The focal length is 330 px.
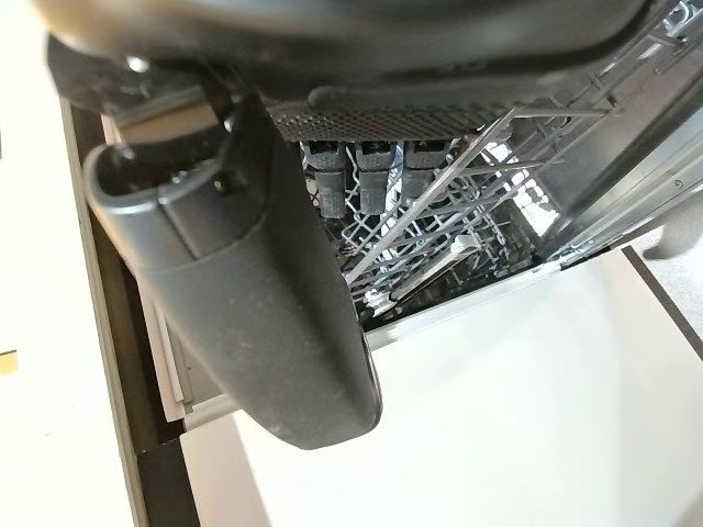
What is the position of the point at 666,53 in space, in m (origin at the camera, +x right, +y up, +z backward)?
(0.228, 0.161, -0.239)

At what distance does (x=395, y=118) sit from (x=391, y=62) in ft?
0.069

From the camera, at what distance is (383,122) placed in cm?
8.9

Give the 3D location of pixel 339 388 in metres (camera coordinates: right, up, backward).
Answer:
(-0.004, -0.034, -0.101)

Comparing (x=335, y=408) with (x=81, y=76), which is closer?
(x=81, y=76)

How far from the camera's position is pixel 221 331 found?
70 millimetres

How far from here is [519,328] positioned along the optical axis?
0.479 metres

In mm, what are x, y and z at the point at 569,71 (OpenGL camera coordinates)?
(45, 42, -70)

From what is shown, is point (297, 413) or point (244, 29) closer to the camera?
point (244, 29)

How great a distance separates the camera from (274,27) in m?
0.054

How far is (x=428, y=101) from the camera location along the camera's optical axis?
3.15 inches

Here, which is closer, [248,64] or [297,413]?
[248,64]

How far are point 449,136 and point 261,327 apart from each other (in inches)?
3.02

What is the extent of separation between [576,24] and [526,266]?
48.6 centimetres

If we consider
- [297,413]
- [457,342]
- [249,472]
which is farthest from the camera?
[457,342]

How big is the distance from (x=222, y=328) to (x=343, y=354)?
0.036 meters

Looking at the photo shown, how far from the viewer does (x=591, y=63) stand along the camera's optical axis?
69 millimetres

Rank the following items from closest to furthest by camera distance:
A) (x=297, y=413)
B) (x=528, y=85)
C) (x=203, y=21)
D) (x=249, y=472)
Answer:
(x=203, y=21) → (x=528, y=85) → (x=297, y=413) → (x=249, y=472)

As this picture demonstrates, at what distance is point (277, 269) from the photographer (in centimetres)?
6.5

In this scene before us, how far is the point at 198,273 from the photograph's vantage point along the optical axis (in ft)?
0.197

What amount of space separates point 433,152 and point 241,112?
89 mm

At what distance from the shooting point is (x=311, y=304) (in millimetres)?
74

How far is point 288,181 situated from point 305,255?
1.5 cm
